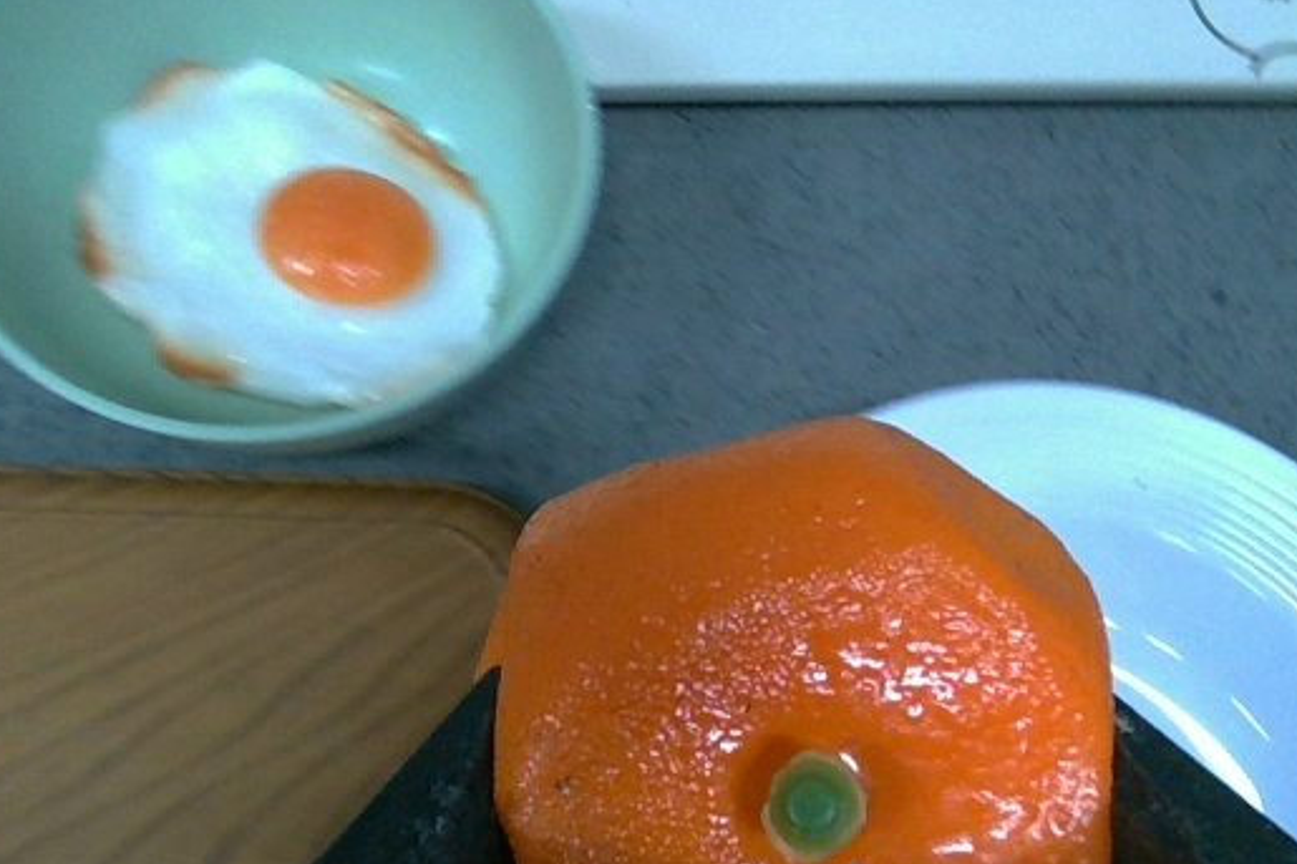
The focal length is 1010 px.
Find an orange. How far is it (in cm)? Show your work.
Pixel: (802, 764)
Endpoints: (497, 767), (1109, 767)
Apparent size = 1109 − 497 = 612 px
Real size ≈ 5.1 cm
Depth = focal length × real size / apparent size = 1010 × 5.1 / 612 = 8.4 cm
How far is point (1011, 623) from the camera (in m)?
0.08
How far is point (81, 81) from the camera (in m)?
0.23
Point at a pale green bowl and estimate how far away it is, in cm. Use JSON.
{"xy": [11, 159], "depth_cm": 21.3}
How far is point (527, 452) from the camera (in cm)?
25.3
